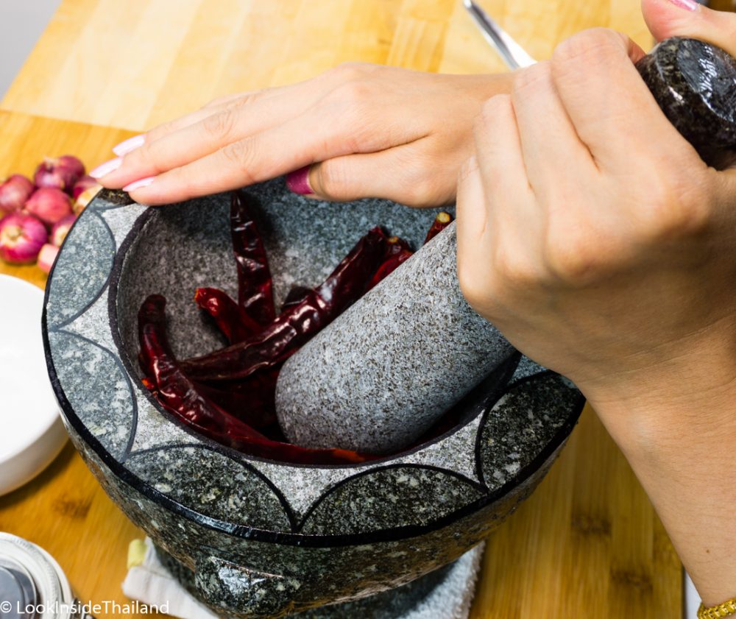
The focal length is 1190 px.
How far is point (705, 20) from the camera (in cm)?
33.2
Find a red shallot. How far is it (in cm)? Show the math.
Position in the image: (59, 173)
Edges: (33, 178), (84, 168)
Size in pixels = sqrt((84 - 33)^2 + (178 - 168)^2) = 52 px
True size ≈ 2.5 cm
Distance = focal length * true size / size in pixels = 1190 * 2.5 / 52 = 57.2 cm
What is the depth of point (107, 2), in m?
0.668
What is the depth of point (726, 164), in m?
0.329
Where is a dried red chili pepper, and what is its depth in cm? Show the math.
Position in the image: (204, 407)
Edges: (138, 334), (355, 462)
Size in pixels = sqrt((355 - 138)^2 + (462 - 334)^2) = 252 px
True size ≈ 9.0 cm
Distance = focal length * true size / size in pixels = 1190 * 9.0 / 252 = 42.5 cm
